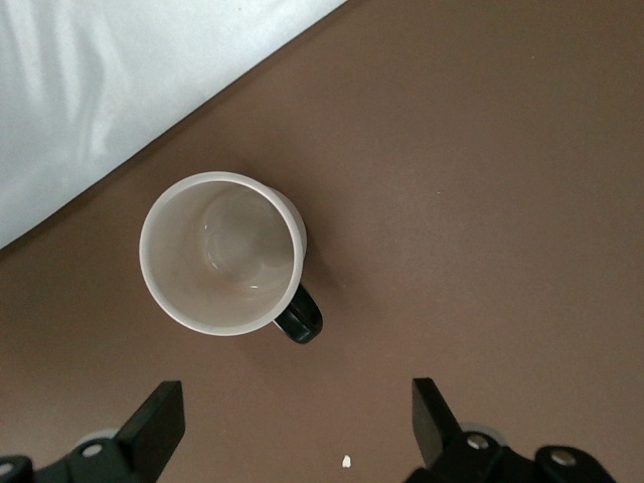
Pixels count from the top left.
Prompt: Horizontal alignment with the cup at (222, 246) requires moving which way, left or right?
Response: Left.

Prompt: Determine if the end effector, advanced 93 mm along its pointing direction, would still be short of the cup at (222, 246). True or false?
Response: True.

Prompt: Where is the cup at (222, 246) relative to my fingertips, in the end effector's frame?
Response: 68 mm left, 40 mm up, 150 mm forward.

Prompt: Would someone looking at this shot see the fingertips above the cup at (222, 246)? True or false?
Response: False.

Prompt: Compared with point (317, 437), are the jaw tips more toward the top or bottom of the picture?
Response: Top.

